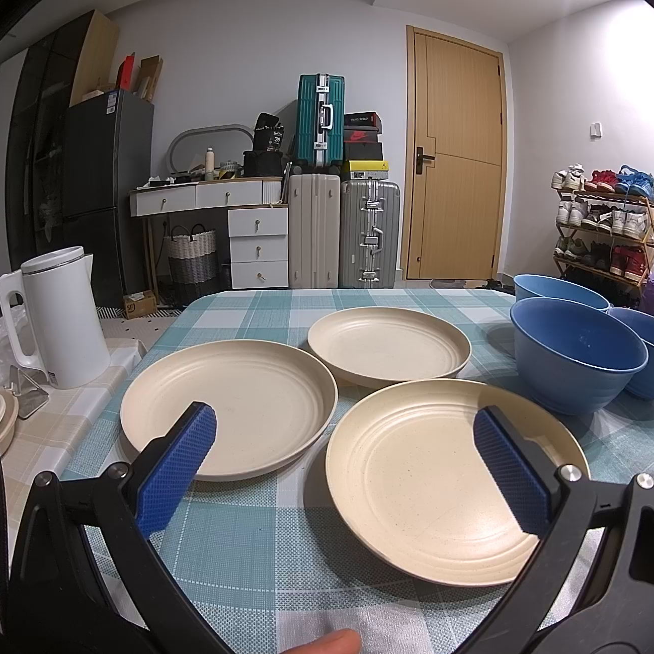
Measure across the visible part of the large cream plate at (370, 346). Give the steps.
True size ~ 23.0 cm
Edges: (310, 347), (470, 347)
Apparent size = 470 - 310 = 160 px
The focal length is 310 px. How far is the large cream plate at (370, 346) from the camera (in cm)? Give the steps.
Distance from the camera = focal length * true size / apparent size = 310 * 23.0 / 160 = 44.6 cm
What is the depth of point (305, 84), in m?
1.741
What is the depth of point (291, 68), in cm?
192.3
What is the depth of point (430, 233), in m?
2.800
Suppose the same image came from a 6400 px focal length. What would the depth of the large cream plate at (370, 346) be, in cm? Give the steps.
Distance from the camera = focal length * true size / apparent size = 6400 * 23.0 / 160 = 920.0 cm
